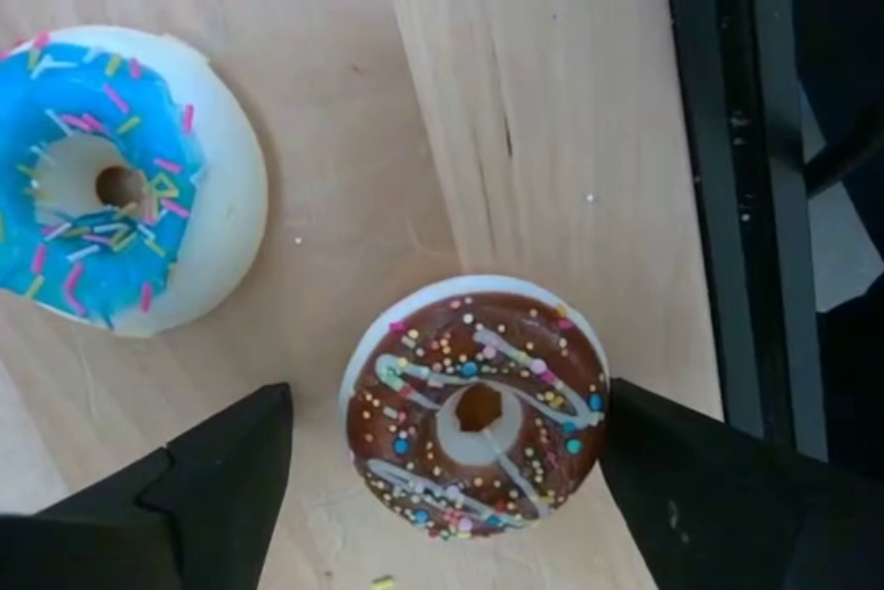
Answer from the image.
**Question:** Moving your eyes downward from the top of the picture, which do you hit first: the small blue donut at (61, 90) or the brown donut at (478, 399)?
[A] the small blue donut [B] the brown donut
**Answer:** [A]

**Question:** Which is safer from a crop that removes the bottom part of the photo, the small blue donut at (61, 90) or the brown donut at (478, 399)?
[A] the brown donut [B] the small blue donut
**Answer:** [B]

**Question:** Is pulling the brown donut at (478, 399) to the right in the photo a way to move it away from the small blue donut at (61, 90)?
[A] no [B] yes
**Answer:** [B]

**Question:** From the camera's view, would pushing the brown donut at (478, 399) on its right side make it slide toward the small blue donut at (61, 90)?
[A] yes [B] no
**Answer:** [A]

